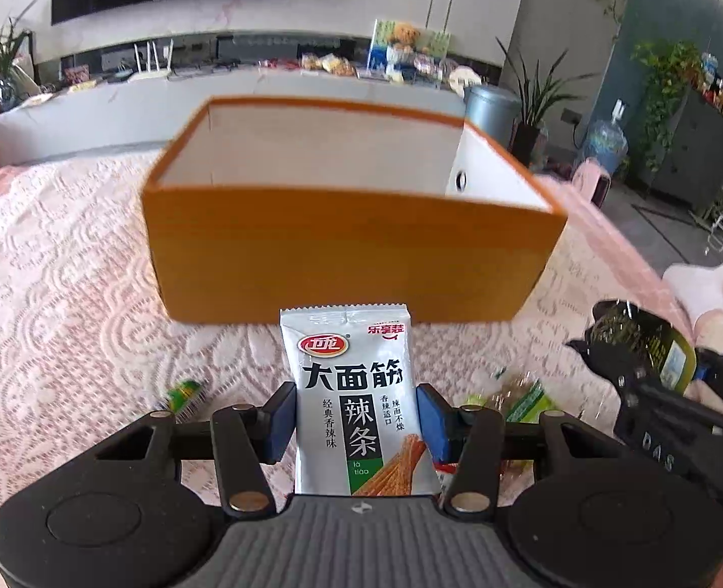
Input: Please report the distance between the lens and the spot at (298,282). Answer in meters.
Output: 0.250 m or so.
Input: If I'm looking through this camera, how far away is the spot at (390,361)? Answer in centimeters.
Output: That's 14.6 cm.
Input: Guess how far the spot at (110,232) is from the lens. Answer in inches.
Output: Maybe 13.0 in.
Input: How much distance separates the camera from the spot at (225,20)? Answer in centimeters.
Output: About 133.7 cm.
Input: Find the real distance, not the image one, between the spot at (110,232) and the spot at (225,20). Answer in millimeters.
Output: Just about 1625 mm.
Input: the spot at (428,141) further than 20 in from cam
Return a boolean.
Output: false
